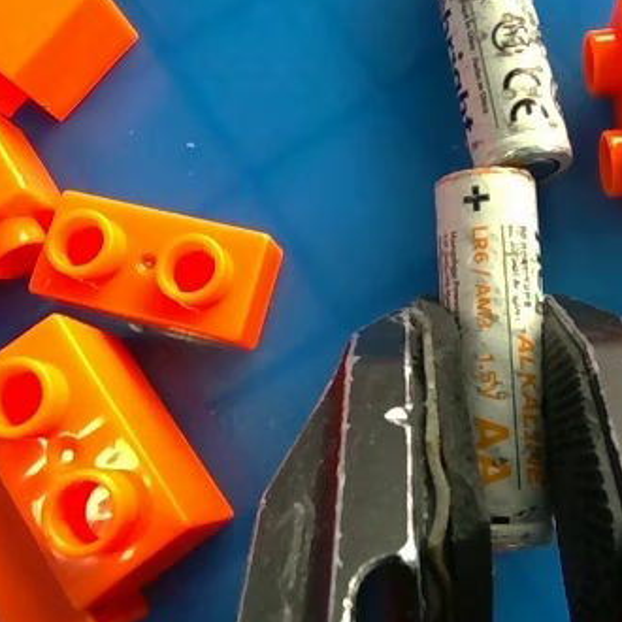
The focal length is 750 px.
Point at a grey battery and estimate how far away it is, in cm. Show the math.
Pixel: (492, 23)
Endpoints: (445, 35), (537, 14)
Size in pixels = sqrt((537 - 445)^2 + (35 - 14)^2) = 94 px
Actual size: about 1.3 cm
Depth = focal length * actual size / size in pixels = 750 * 1.3 / 94 = 10.4 cm
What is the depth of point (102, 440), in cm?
8.6
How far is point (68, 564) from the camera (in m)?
0.083
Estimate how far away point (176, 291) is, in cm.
9.5
